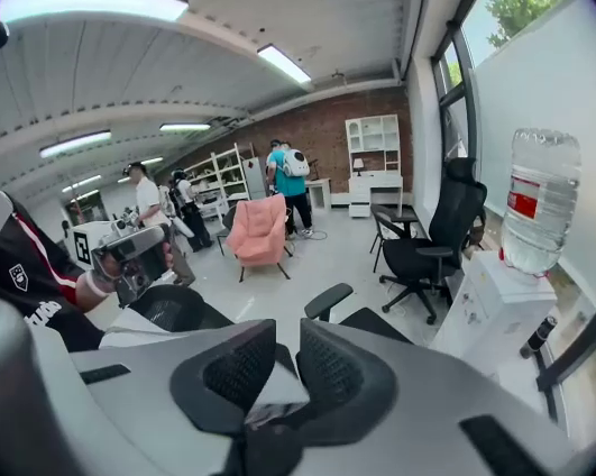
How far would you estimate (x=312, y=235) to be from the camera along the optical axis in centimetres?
319.4

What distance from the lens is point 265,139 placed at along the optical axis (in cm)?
450.0

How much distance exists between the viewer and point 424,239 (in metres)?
1.467

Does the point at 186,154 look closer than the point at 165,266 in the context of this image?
No

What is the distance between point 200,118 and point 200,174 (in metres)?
2.271

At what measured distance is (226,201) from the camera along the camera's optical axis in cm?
506.6

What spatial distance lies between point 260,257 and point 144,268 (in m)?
1.803

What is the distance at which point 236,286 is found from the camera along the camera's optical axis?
2147 millimetres

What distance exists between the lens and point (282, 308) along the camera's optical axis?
5.658 feet

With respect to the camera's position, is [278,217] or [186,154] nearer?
[278,217]

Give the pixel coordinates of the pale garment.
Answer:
[137,333]

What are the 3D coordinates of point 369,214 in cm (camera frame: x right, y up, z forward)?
(154.4, 49.1, 349.7)

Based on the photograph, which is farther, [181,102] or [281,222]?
[181,102]

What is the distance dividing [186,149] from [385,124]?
6.843 meters

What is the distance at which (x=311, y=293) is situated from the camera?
1851 mm

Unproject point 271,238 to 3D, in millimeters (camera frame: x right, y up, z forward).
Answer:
(-323, -8, 2016)

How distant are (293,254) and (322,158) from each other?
283.1 centimetres

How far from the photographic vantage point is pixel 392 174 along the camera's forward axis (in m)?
3.383
